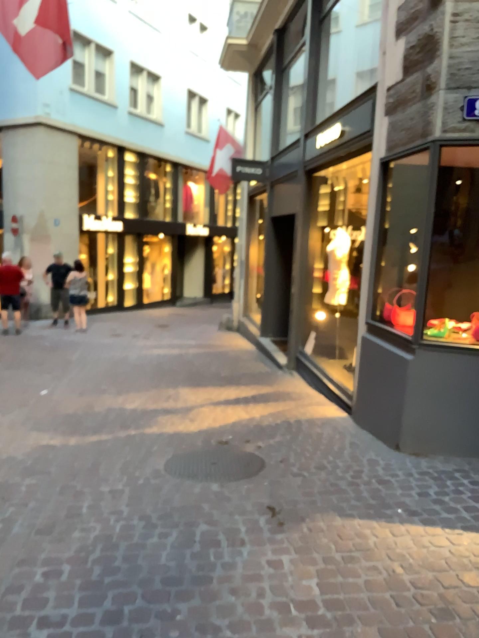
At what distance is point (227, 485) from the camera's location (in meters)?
3.31

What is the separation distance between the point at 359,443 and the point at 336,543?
5.34ft

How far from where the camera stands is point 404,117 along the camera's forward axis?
4.27m

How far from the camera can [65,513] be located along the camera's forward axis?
2.88 m

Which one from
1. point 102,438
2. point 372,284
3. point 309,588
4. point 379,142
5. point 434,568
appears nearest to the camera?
point 309,588

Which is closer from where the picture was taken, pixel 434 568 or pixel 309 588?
pixel 309 588

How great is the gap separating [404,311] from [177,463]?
2271 millimetres

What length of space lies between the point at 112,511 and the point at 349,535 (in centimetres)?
126

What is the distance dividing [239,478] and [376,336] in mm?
1787

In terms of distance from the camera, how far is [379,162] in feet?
15.0

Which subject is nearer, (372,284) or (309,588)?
(309,588)

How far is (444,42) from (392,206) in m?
1.46

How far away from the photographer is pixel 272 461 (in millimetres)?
3773

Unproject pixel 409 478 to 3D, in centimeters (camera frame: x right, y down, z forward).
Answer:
(108, 106, 343)

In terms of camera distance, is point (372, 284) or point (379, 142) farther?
point (372, 284)

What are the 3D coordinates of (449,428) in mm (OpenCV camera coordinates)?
(1510, 838, 3873)

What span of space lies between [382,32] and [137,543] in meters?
4.25

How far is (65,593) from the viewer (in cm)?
216

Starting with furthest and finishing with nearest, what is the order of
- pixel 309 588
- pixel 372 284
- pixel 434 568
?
pixel 372 284 → pixel 434 568 → pixel 309 588

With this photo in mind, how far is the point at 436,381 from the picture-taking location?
12.8ft

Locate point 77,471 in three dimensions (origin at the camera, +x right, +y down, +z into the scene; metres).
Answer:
(-1.05, 1.04, 3.53)

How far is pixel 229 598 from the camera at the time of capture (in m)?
2.15

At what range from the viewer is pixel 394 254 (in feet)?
15.9
